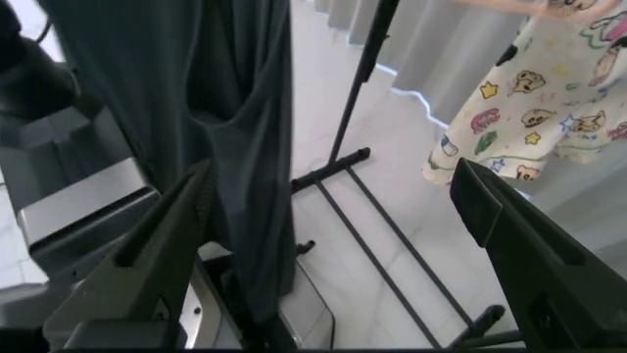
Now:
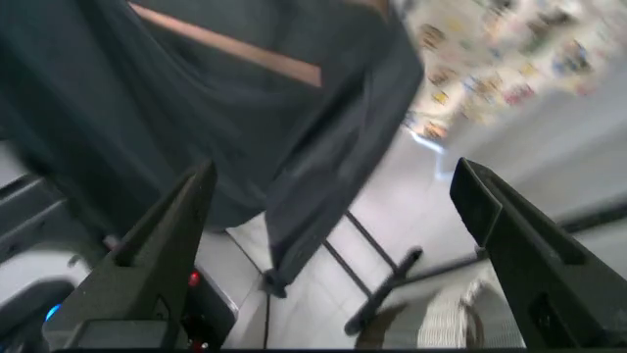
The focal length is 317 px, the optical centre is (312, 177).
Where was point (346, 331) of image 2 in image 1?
out of view
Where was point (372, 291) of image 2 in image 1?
[443, 346]
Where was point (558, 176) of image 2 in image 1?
out of view
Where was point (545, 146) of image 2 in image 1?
out of view
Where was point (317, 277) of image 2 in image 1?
[384, 323]
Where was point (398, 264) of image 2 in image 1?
[474, 322]
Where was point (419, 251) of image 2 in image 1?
[500, 312]
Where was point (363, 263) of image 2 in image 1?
[434, 315]
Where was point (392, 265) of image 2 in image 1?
[468, 322]
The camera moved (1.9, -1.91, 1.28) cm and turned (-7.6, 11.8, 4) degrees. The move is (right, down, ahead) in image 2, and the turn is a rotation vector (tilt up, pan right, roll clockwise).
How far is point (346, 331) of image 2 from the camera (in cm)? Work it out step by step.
Match in image 1: out of view, so can't triangulate
Depth ~ 97.1 cm
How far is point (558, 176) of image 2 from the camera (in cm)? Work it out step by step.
Match in image 1: out of view, so can't triangulate
Depth ~ 108.9 cm
